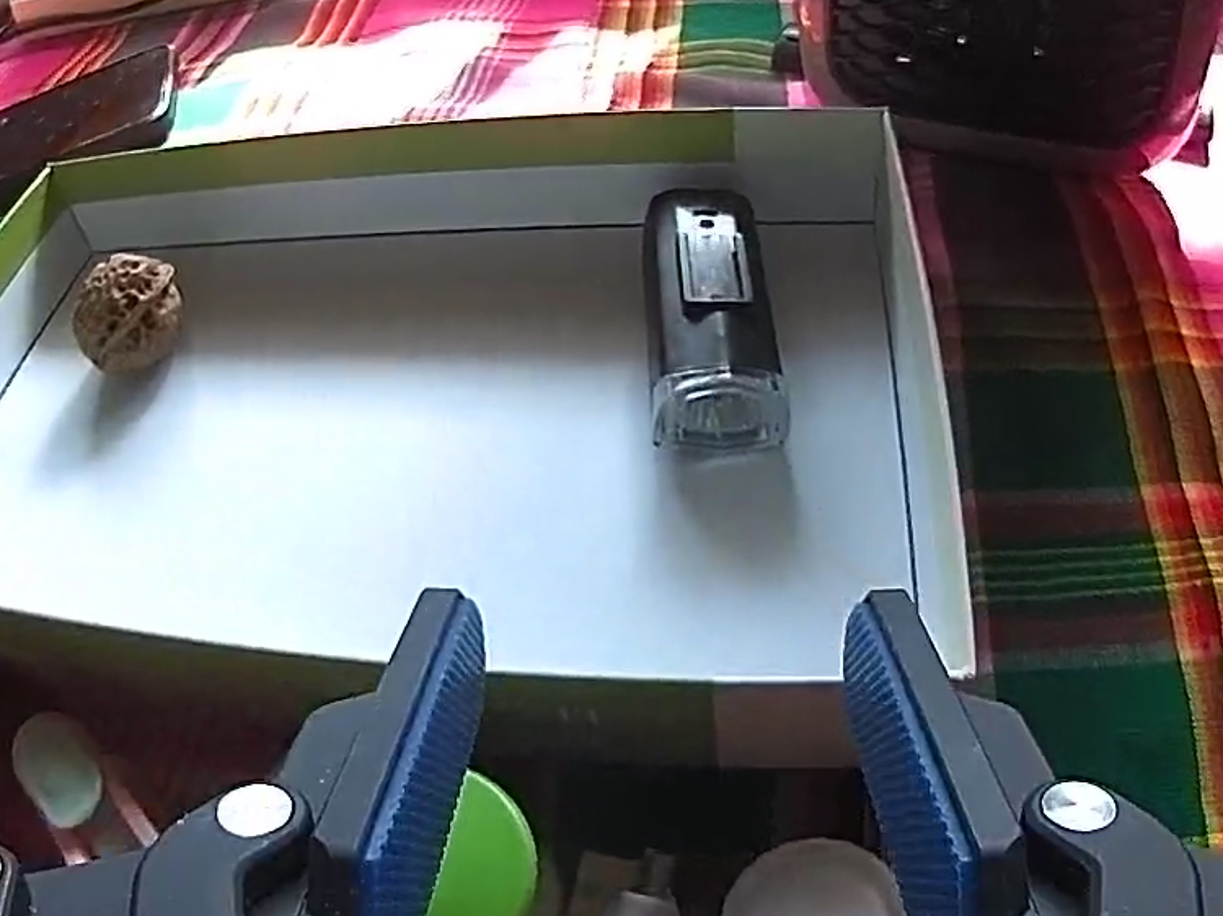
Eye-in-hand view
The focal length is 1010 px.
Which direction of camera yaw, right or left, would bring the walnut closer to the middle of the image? Left
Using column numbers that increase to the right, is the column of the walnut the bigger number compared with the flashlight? No
